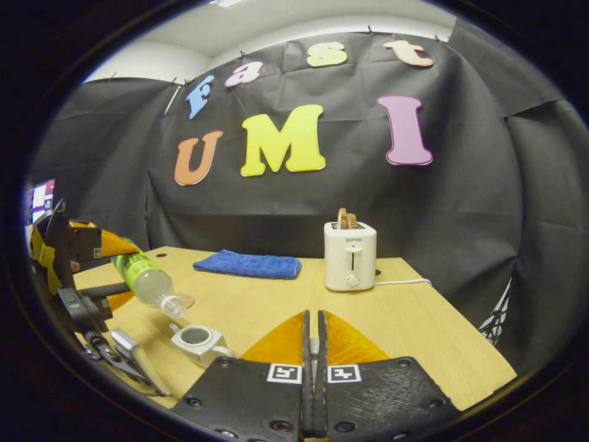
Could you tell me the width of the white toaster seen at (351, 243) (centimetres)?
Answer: 11.8 cm wide.
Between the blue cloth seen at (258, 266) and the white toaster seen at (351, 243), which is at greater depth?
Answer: Looks like the blue cloth.
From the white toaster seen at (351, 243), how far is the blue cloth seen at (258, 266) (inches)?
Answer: Roughly 12.1 in.
